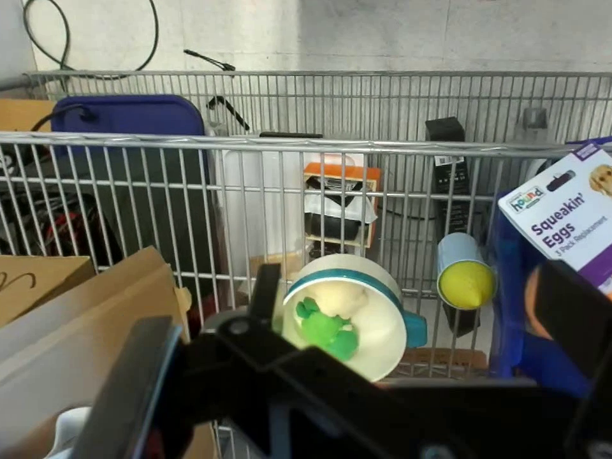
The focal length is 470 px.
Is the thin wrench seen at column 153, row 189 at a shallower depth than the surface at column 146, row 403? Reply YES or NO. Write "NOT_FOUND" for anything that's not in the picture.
NOT_FOUND
